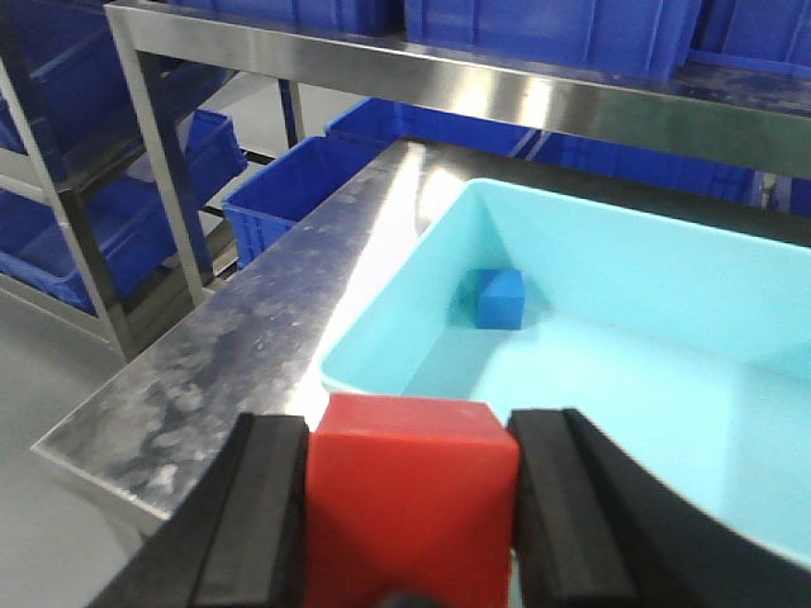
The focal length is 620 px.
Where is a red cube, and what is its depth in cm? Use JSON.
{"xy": [412, 475], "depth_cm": 9.7}
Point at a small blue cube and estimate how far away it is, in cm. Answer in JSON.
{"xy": [502, 294], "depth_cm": 47.0}
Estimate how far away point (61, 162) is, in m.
1.134
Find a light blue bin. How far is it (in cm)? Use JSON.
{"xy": [668, 326], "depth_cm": 47.1}
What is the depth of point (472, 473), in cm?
9.8
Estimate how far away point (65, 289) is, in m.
1.338
